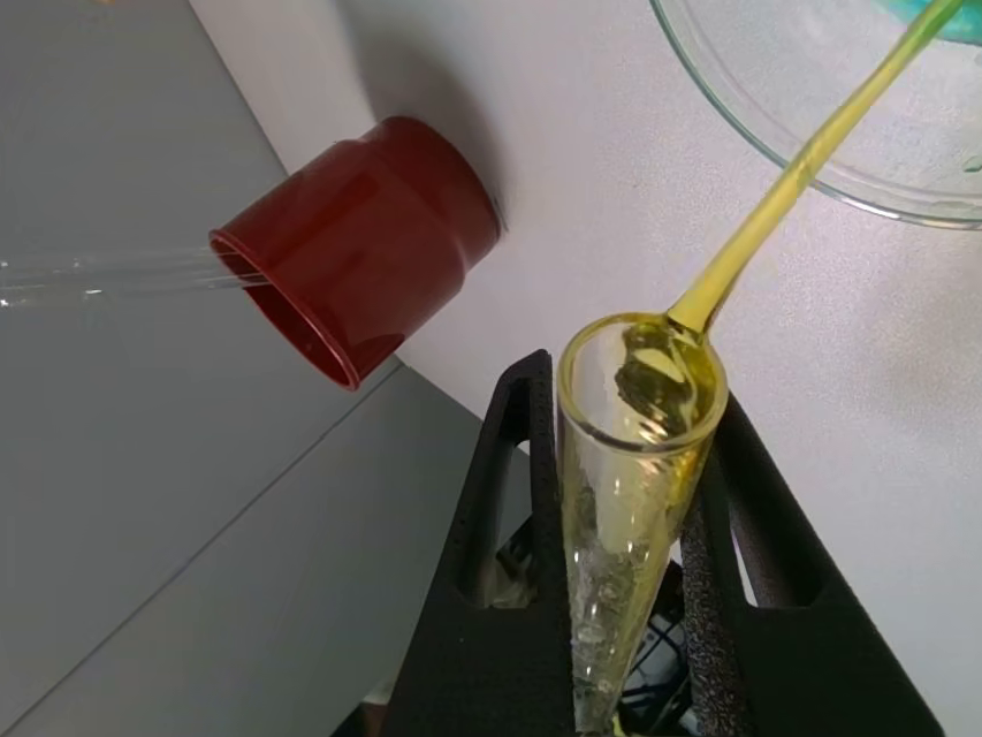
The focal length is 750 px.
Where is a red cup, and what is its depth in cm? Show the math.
Location: (365, 235)
Edges: (308, 165), (428, 318)
Apparent size = √((428 - 308)² + (318 - 165)²) = 194 px
True size ≈ 7.4 cm
Depth = focal length × true size / apparent size = 750 × 7.4 / 194 = 28.6 cm
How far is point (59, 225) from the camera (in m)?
0.392
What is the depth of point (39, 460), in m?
0.447
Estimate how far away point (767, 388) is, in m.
0.262
